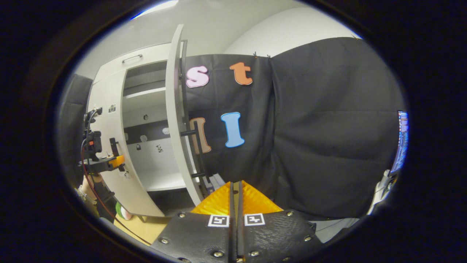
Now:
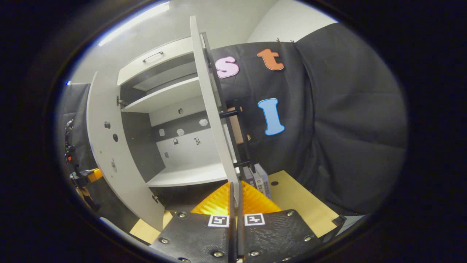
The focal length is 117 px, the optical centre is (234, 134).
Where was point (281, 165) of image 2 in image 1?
[240, 175]
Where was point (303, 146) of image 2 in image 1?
[261, 158]
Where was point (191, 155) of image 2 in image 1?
[153, 162]
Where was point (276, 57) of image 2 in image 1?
[247, 72]
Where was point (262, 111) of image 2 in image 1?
[224, 124]
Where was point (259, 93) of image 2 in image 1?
[223, 106]
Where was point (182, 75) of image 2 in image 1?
[155, 80]
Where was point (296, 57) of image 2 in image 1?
[267, 73]
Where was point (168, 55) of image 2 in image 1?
[146, 60]
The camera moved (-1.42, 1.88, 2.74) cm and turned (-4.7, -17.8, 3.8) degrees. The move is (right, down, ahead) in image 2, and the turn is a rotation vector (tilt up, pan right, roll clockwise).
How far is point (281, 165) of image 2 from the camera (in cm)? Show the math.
Same point in image 1: (240, 175)
Lens distortion: too large to triangulate
Depth by eye ~ 71.9 cm
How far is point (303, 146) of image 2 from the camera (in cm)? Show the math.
Same point in image 1: (261, 158)
Lens distortion: too large to triangulate
Depth by eye ~ 68.3 cm
